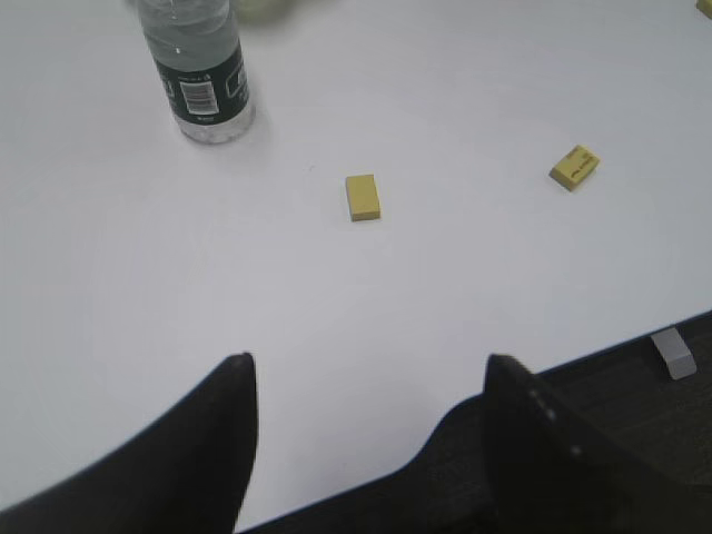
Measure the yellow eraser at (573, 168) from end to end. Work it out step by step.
Actual size ≈ 3.4 cm
Endpoints: (559, 183), (590, 152)
Apparent size = sqrt((590 - 559)^2 + (183 - 152)^2) = 44 px
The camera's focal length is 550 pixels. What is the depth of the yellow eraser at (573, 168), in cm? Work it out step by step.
Distance from the camera = focal length * actual size / apparent size = 550 * 3.4 / 44 = 42.5 cm
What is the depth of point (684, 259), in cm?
39.4
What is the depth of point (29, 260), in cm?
37.1
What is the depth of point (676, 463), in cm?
101.6
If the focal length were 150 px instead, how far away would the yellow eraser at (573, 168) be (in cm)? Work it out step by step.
Distance from the camera = focal length * actual size / apparent size = 150 * 3.4 / 44 = 11.6 cm
